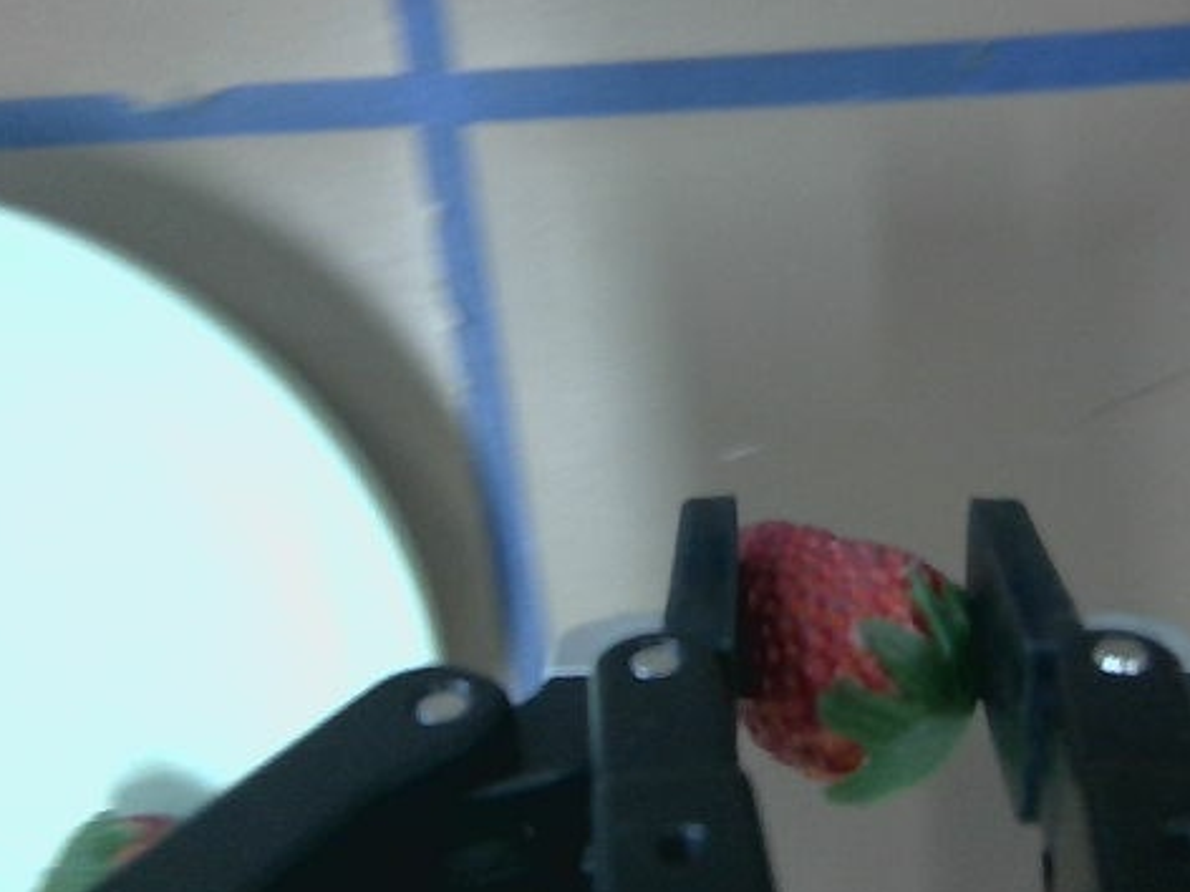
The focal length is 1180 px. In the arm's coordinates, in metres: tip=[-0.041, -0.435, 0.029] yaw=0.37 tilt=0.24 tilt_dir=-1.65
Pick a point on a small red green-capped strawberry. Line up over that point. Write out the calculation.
Small red green-capped strawberry: pixel (86, 870)
Spot straight below the gripper: (875, 382)
Offset right in the picture ≈ -0.160 m
Offset up in the picture ≈ -0.104 m
Picture right, in the arm's axes = (cos(yaw), sin(yaw)) = (cos(0.37), sin(0.37)) = (0.932, 0.362)
Picture up, in the arm's axes = (-sin(yaw), cos(yaw)) = (-0.362, 0.932)
Move = offset right × picture right + offset up × picture up = -0.160 × (0.932, 0.362) + (-0.104) × (-0.362, 0.932) = (-0.111, -0.155) m
New position = tip + move = (-0.041, -0.435) + (-0.111, -0.155) = (-0.152, -0.590) m
Length of the move = √((-0.111)² + (-0.155)²) = 0.191 m
Lined up before moving (within 0.02 m)? 0.191 ≥ 0.02, so no
